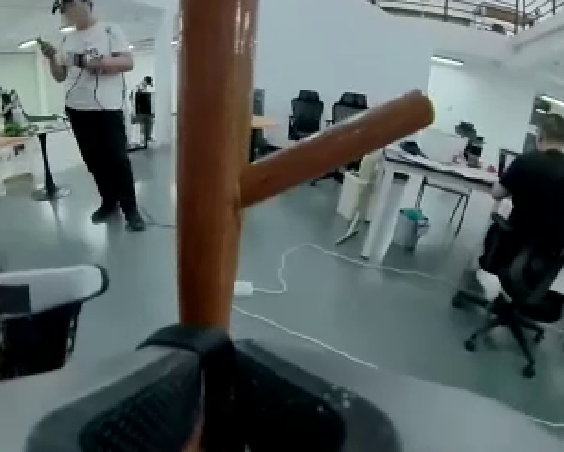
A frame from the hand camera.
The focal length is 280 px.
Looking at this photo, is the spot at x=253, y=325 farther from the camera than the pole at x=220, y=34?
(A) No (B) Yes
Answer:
B
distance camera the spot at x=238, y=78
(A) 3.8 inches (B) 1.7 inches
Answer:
A
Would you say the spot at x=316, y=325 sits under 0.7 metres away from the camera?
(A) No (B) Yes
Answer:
A
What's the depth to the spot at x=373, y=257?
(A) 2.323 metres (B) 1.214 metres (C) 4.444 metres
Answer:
A
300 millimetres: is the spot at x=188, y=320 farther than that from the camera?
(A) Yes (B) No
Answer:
B
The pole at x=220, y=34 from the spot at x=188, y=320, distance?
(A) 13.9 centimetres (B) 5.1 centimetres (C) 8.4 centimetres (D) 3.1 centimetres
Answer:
A
